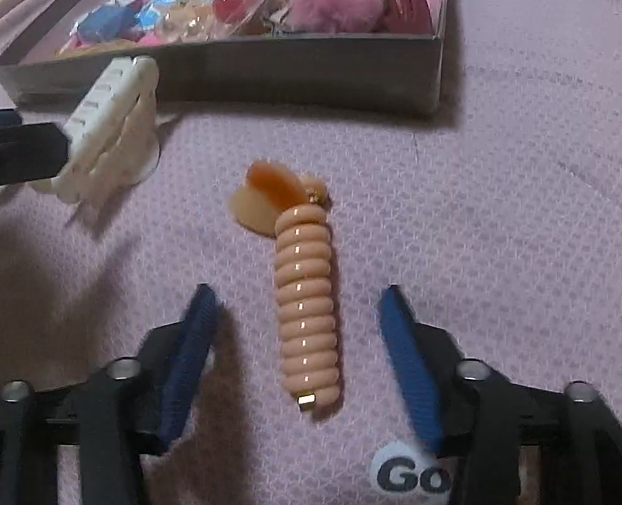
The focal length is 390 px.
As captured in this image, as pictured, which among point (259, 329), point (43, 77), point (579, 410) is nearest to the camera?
point (579, 410)

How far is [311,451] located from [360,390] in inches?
0.93

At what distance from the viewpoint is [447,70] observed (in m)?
0.160

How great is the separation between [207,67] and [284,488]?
0.166 m

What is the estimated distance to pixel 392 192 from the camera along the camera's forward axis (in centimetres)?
13.7

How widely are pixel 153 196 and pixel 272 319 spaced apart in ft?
0.247

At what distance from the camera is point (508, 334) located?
0.108 m

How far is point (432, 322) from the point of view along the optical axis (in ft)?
0.378

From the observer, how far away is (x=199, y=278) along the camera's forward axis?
0.438ft

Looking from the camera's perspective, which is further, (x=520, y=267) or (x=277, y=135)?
(x=277, y=135)

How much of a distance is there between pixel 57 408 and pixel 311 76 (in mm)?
147

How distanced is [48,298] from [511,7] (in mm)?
291

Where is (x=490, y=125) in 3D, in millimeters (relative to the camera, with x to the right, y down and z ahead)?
(76, -50, 142)

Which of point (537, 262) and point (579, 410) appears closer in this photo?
point (579, 410)

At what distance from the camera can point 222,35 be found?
0.526ft

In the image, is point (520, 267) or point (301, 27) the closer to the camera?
point (520, 267)

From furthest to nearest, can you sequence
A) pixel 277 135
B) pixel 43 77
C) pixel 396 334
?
1. pixel 43 77
2. pixel 277 135
3. pixel 396 334

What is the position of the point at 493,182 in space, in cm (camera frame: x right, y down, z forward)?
(6.8, -2.4, 13.1)

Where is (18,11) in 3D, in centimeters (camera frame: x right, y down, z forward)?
(-35.5, -27.5, 29.4)

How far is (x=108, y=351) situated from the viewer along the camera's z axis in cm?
12.6

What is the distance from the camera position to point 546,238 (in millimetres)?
118

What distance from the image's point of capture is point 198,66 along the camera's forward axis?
6.04 inches
